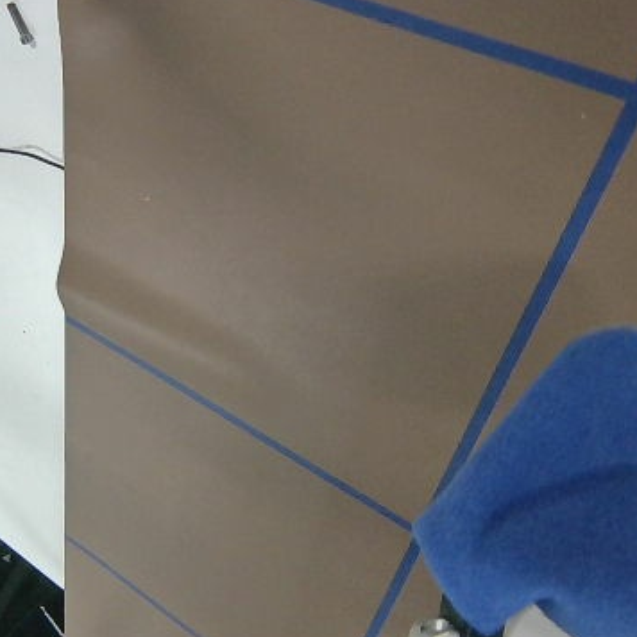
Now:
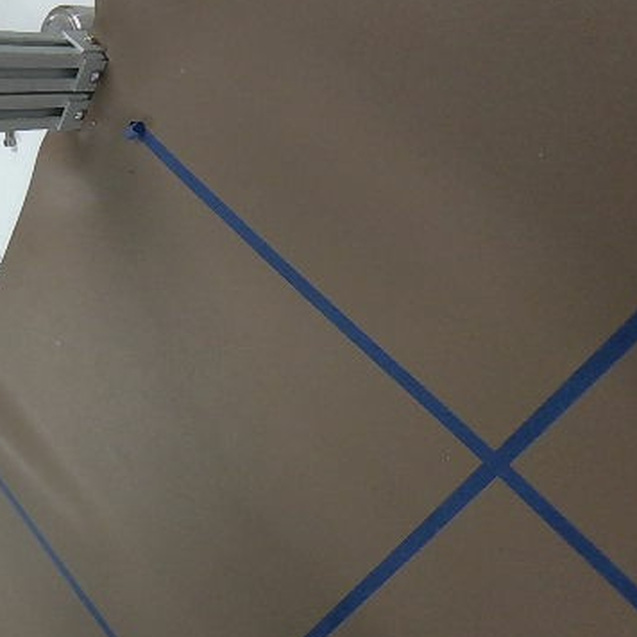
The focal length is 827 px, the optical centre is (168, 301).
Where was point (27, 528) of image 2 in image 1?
[183, 394]
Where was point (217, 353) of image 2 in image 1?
[307, 127]
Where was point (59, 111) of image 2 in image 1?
out of view
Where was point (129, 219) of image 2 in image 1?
[171, 33]
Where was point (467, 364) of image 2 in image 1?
[576, 2]
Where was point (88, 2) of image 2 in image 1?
out of view
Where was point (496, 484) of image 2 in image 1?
out of view
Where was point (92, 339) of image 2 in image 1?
[178, 176]
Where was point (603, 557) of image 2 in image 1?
out of view
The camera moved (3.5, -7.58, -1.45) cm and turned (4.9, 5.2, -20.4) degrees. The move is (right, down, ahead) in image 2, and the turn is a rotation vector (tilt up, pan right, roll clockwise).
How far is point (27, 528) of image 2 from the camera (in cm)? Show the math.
Same point in image 1: (183, 394)
Lens distortion: small
Without the rotation = (183, 394) rotated by (-4.9, -5.2, 20.4) degrees = (62, 452)
Parallax in y = 452 − 528 = -76 px
Pixels from centre = 452 − 301 = 151 px
Depth = (focal length × move down − pixels from centre × move ahead) ÷ parallax = (827 × (-7.58) − 151 × (-1.45)) ÷ (-76) = (-6268.66 − (-218.95)) ÷ (-76) = -6049.71 ÷ (-76) = 79.6 cm
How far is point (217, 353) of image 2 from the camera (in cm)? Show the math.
Same point in image 1: (307, 127)
Lens distortion: small
Without the rotation = (307, 127) rotated by (-4.9, -5.2, 20.4) degrees = (269, 245)
Parallax in y = 245 − 353 = -108 px
Pixels from centre = 245 − 301 = -56 px
Depth = (focal length × move down − pixels from centre × move ahead) ÷ parallax = (827 × (-7.58) − (-56) × (-1.45)) ÷ (-108) = (-6268.66 − 81.2) ÷ (-108) = -6349.86 ÷ (-108) = 58.8 cm
